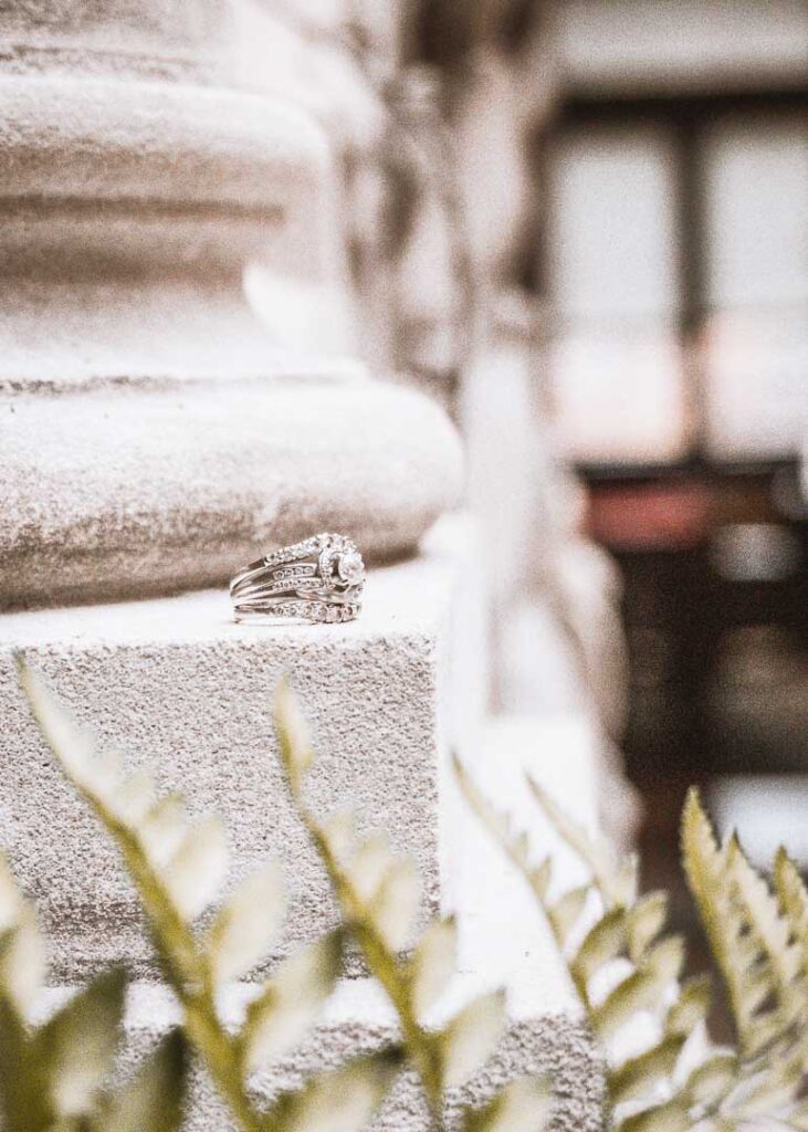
> Where along the depth axis is the diamond engagement ring, counting from the camera in mm? No need to be exact.
335 mm.
> How far away does point x=302, y=417 sit from the point where this was shot in mm? No need to be exact.
377 mm.
> From this vantage point, how far off is point x=368, y=859 in mm? No need to be exact.
230 mm.
> is point x=145, y=170 closer than 660 mm to the camera
Yep.
